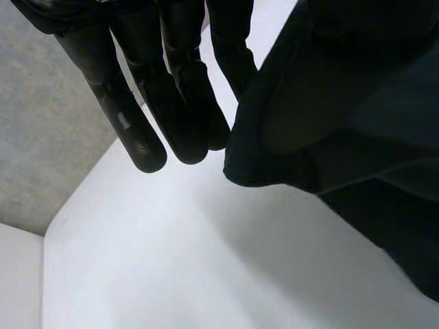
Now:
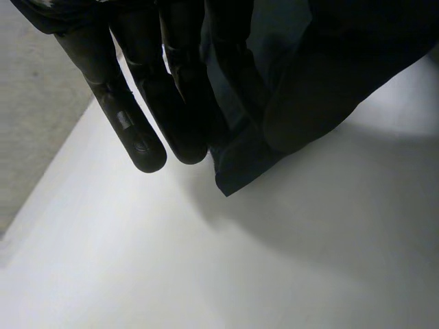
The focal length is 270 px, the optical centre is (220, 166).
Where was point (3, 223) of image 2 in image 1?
[57, 205]
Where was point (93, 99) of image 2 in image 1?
hidden
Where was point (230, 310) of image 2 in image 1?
[256, 287]
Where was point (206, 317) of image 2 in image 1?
[241, 289]
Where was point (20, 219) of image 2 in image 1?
[74, 204]
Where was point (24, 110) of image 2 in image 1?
[85, 115]
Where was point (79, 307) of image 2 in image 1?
[146, 278]
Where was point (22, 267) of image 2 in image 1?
[84, 244]
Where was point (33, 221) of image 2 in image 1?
[88, 207]
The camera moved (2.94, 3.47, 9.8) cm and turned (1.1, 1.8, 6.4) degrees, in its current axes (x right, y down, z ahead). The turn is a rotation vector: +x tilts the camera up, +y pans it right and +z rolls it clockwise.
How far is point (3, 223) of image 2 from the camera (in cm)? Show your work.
In image 1: (57, 205)
Lens distortion: small
Without the rotation = (57, 205) rotated by (-1.1, -1.8, -6.4) degrees = (50, 230)
Shift in x = 50 − 3 = 47 px
Pixels from centre = 50 − 220 = -170 px
Depth = (focal length × move right − pixels from centre × move ahead) / shift = (270 × 2.94 − (-170) × 9.8) / 47 = (793.8 − (-1666)) / 47 = 2459.8 / 47 = 52.3 cm
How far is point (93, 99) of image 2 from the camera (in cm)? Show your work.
In image 1: hidden, so can't triangulate
Depth ≈ 53.1 cm
